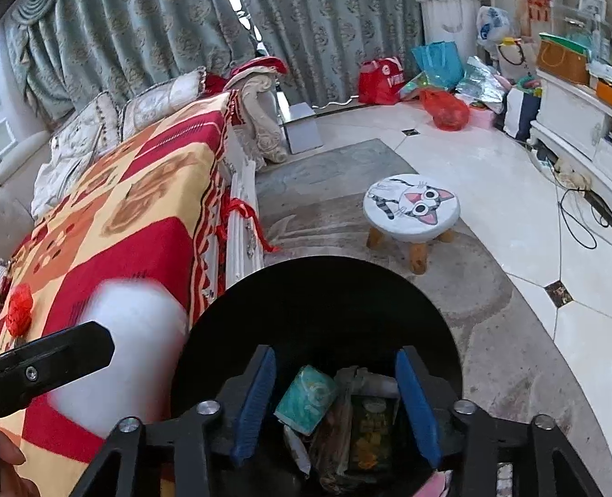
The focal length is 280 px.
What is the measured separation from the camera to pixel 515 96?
106.8 centimetres

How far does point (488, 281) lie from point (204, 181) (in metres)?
0.752

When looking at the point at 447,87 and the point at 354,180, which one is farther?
the point at 447,87

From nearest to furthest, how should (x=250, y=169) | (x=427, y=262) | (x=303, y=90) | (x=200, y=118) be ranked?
(x=200, y=118), (x=427, y=262), (x=250, y=169), (x=303, y=90)

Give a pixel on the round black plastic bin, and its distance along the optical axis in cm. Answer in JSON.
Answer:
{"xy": [315, 323], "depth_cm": 27.5}

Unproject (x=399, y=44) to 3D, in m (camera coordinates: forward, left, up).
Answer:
(1.676, -0.664, 1.608)

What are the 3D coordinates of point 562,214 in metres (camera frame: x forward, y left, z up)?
(0.764, -0.996, 0.175)

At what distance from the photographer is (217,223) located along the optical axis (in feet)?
1.553

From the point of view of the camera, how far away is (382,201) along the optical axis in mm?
750

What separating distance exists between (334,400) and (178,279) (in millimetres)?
222

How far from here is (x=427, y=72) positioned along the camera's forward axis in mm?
1520

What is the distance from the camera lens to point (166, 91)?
1.362m

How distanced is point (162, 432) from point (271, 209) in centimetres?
108.7

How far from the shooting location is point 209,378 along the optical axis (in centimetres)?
21.1

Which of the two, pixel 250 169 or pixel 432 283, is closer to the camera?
pixel 432 283

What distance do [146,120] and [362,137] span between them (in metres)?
1.274

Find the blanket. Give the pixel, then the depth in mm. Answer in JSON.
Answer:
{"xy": [146, 213], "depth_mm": 352}

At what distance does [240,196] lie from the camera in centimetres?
72.7

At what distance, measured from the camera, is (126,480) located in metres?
0.039
